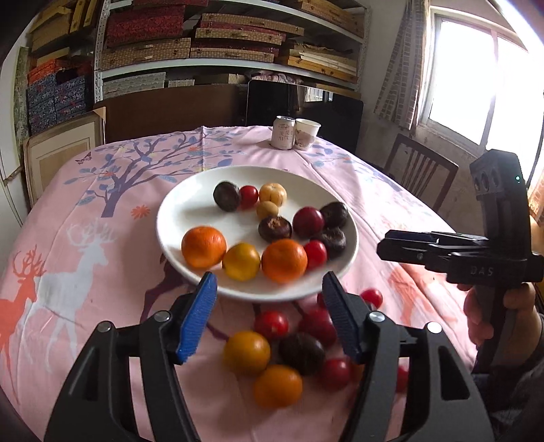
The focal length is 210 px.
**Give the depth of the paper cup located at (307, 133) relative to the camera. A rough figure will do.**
About 549 mm from the camera.

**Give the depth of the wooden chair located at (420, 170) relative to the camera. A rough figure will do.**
About 781 mm from the camera.

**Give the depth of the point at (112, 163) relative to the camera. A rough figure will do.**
About 399 mm from the camera.

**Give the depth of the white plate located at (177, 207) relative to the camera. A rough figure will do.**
About 260 mm from the camera.

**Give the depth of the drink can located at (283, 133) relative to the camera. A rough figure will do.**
About 538 mm from the camera.

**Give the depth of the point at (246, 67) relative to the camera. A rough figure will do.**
About 1083 mm from the camera.

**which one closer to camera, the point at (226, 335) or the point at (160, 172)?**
The point at (226, 335) is closer to the camera.

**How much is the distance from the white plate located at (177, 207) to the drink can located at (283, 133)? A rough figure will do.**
Approximately 395 mm.

